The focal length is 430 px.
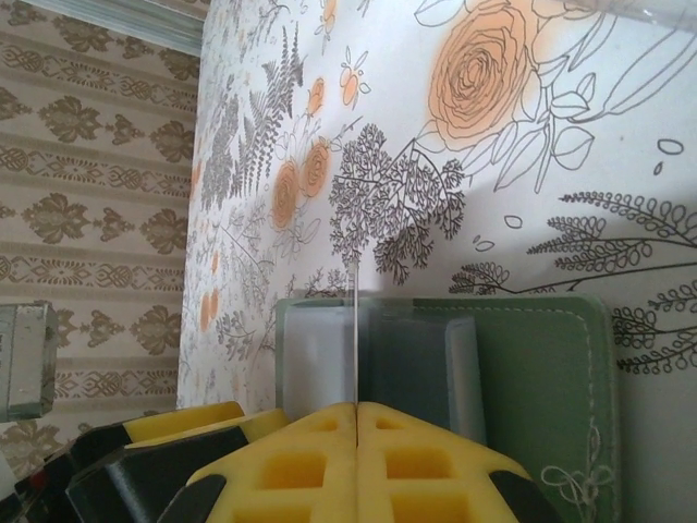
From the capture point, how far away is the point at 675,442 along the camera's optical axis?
0.069 meters

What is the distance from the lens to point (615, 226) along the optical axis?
0.081 metres

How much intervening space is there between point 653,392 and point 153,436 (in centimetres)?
22.3

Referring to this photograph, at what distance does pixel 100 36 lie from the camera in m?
0.610

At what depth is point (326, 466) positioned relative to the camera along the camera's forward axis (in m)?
0.068

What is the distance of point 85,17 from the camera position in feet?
1.914

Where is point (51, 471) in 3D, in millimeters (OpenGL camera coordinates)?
(-117, -82, -165)

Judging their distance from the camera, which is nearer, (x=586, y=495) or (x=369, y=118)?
(x=586, y=495)

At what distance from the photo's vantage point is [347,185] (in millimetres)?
177

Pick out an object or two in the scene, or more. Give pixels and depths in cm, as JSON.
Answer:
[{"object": "open green wallet", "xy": [545, 371], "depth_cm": 8.6}, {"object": "thin card", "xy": [356, 327], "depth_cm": 12.5}]

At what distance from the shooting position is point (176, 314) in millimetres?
604

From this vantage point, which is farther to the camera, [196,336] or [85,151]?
[85,151]

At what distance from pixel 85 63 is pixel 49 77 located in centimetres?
5.2

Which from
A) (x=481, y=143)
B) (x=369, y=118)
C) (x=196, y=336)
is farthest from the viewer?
(x=196, y=336)

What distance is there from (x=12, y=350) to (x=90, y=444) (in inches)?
3.26

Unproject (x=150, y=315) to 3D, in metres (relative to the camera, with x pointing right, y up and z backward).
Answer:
(-0.279, -0.075, -0.587)

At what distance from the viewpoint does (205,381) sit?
383 mm

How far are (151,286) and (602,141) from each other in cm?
61.0
